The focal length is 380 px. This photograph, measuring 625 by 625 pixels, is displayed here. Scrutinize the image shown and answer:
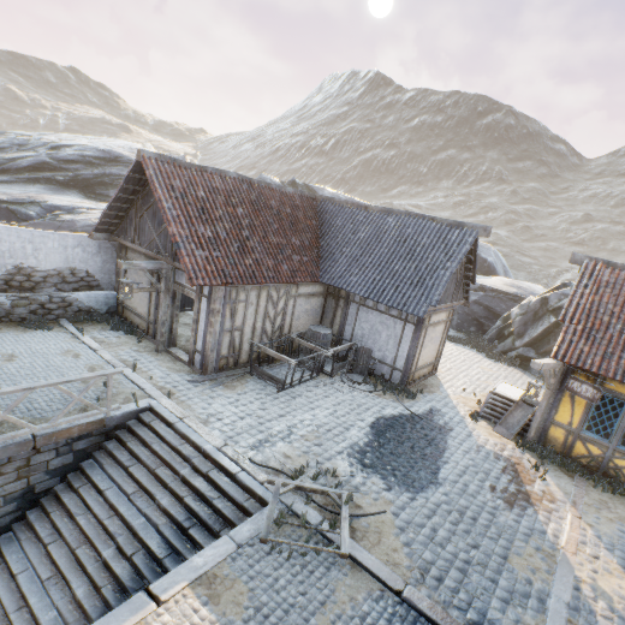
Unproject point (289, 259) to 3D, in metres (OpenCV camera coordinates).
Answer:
(-0.78, -1.87, 13.66)

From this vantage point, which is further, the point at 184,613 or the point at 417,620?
the point at 417,620

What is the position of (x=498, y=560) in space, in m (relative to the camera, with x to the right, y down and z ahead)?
(3.51, 4.68, 6.91)

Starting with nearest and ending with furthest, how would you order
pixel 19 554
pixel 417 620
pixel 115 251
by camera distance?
1. pixel 417 620
2. pixel 19 554
3. pixel 115 251

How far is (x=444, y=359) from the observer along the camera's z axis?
17.7m

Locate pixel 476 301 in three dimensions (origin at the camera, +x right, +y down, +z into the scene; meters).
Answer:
(10.38, -0.70, 23.57)

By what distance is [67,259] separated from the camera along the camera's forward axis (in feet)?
45.9

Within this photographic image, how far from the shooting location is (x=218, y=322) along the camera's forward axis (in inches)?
453

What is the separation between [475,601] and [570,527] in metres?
3.69

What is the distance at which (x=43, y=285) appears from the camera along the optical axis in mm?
13802

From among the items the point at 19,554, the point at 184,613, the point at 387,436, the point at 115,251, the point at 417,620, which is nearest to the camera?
the point at 184,613

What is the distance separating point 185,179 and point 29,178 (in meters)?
17.3

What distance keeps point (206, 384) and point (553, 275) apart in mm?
51817

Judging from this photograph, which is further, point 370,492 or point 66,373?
point 66,373

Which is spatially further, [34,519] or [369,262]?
[369,262]

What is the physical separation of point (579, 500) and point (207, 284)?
11056 mm

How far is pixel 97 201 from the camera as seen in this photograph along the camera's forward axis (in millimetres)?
24243

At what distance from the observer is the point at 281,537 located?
6719 mm

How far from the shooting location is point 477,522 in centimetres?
780

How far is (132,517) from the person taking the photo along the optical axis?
7.91m

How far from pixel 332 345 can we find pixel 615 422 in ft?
31.0

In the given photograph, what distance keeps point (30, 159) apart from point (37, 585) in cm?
2496

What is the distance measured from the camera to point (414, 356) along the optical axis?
43.3 ft
